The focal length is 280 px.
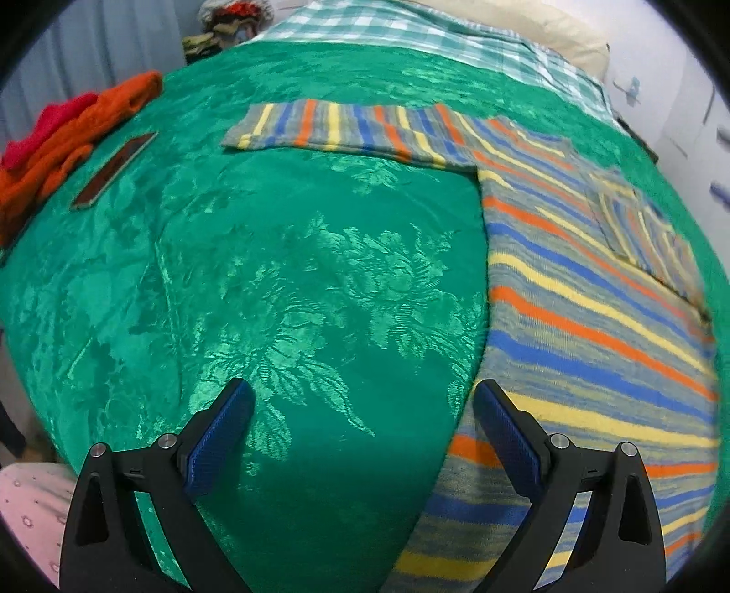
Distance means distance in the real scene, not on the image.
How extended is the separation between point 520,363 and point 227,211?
19.5 cm

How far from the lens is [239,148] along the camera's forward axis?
0.704 ft

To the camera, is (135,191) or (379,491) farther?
(135,191)

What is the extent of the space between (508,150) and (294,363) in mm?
292

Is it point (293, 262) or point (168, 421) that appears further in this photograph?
point (293, 262)

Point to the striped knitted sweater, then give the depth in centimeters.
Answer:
(593, 319), 13.4 centimeters

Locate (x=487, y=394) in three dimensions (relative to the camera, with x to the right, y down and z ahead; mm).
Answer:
(50, 36, 99)

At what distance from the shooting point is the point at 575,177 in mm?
221

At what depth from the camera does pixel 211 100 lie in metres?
0.318

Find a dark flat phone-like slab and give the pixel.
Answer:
(114, 168)

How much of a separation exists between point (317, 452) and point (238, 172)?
8.02 inches

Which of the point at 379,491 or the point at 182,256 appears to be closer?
the point at 379,491

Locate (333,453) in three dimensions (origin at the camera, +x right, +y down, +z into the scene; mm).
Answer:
(-11, 60, 100)

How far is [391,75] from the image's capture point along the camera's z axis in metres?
0.378

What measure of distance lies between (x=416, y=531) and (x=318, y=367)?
0.273ft

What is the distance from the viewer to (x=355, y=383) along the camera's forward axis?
117 millimetres

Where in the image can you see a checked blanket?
[410,23]

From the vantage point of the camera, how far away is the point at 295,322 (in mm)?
130

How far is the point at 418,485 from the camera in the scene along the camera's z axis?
0.096 metres

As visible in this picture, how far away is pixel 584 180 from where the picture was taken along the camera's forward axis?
22.1cm
